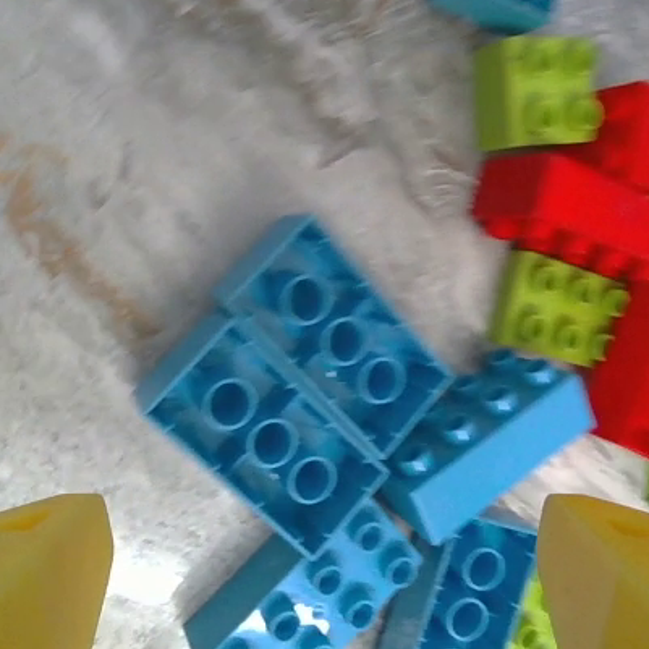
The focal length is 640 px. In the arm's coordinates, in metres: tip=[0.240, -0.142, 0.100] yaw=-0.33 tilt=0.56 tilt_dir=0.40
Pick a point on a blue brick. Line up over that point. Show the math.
Blue brick: at (348, 350)
Spot straight below the gripper: (202, 410)
Gap right in the picture: about 0.039 m
Gap up in the picture: about 0.011 m
Picture right, in the arm's axes = (cos(yaw), sin(yaw)) = (cos(-0.33), sin(-0.33)) = (0.946, -0.324)
Picture up, in the arm's axes = (-sin(yaw), cos(yaw)) = (0.324, 0.946)
Move = gap right * picture right + gap up * picture up = 0.039 * (0.946, -0.324) + 0.011 * (0.324, 0.946) = (0.040, -0.002) m
New position = tip + move = (0.240, -0.142) + (0.040, -0.002) = (0.280, -0.144) m
Length of the move = sqrt(0.040^2 + (-0.002)^2) = 0.040 m
Lined up before the move (within 0.02 m)? 0.040 >= 0.02, so no
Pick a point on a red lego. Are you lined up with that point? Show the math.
Red lego: at (542, 201)
Spot straight below the gripper: (202, 410)
Gap right in the picture: about 0.094 m
Gap up in the picture: about 0.051 m
Picture right, in the arm's axes = (cos(yaw), sin(yaw)) = (cos(-0.33), sin(-0.33)) = (0.946, -0.324)
Picture up, in the arm's axes = (-sin(yaw), cos(yaw)) = (0.324, 0.946)
Move = gap right * picture right + gap up * picture up = 0.094 * (0.946, -0.324) + 0.051 * (0.324, 0.946) = (0.105, 0.018) m
New position = tip + move = (0.240, -0.142) + (0.105, 0.018) = (0.345, -0.124) m
Length of the move = sqrt(0.105^2 + 0.018^2) = 0.107 m
Lined up (within 0.02 m)? 0.107 >= 0.02, so no
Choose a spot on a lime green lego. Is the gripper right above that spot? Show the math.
Lime green lego: at (536, 93)
Spot straight below the gripper: (202, 410)
Gap right in the picture: about 0.101 m
Gap up in the picture: about 0.083 m
Picture right, in the arm's axes = (cos(yaw), sin(yaw)) = (cos(-0.33), sin(-0.33)) = (0.946, -0.324)
Picture up, in the arm's axes = (-sin(yaw), cos(yaw)) = (0.324, 0.946)
Move = gap right * picture right + gap up * picture up = 0.101 * (0.946, -0.324) + 0.083 * (0.324, 0.946) = (0.122, 0.046) m
New position = tip + move = (0.240, -0.142) + (0.122, 0.046) = (0.362, -0.096) m
Length of the move = sqrt(0.122^2 + 0.046^2) = 0.130 m
Lined up (within 0.02 m)? 0.130 >= 0.02, so no
